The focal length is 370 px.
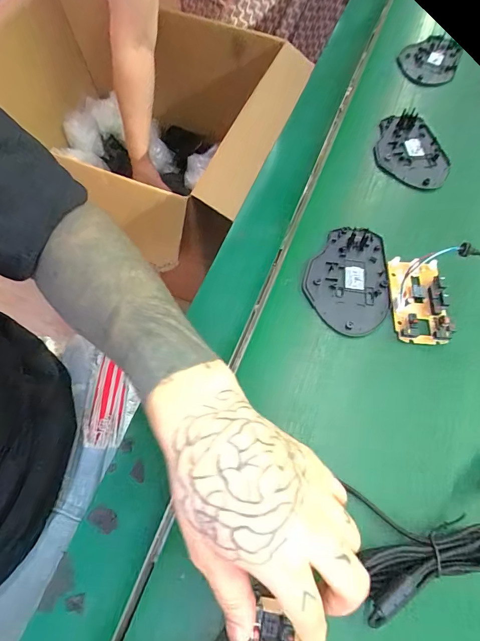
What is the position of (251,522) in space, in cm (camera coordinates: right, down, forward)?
(0.6, 9.6, 17.6)

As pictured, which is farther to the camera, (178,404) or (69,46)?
(69,46)

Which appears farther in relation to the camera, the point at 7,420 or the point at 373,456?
the point at 7,420

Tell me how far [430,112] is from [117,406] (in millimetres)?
554

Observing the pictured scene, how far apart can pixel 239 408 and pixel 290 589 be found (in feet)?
0.292

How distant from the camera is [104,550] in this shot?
0.237m

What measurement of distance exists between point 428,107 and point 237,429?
52.1 centimetres

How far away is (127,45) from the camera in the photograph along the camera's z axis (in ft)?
2.324

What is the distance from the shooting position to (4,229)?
238 millimetres

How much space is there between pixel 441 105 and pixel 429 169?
17.0 centimetres

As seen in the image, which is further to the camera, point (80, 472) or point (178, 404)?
point (80, 472)

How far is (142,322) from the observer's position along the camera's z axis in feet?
0.741

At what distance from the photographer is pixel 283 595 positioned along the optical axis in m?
0.179

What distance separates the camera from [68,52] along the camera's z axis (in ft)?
2.949

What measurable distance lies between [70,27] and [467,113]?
2.843 ft

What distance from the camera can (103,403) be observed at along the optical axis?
0.426 meters

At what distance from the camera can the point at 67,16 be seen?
0.830 m

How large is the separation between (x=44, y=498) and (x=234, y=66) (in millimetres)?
747

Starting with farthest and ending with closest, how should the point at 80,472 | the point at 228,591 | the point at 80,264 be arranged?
the point at 80,472, the point at 80,264, the point at 228,591

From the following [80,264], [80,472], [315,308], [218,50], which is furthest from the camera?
[218,50]

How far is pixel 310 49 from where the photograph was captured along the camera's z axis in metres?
1.166

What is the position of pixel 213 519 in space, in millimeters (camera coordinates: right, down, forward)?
(-13, 96, 178)

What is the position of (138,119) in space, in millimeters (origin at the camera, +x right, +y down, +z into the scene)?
(-228, -452, 833)
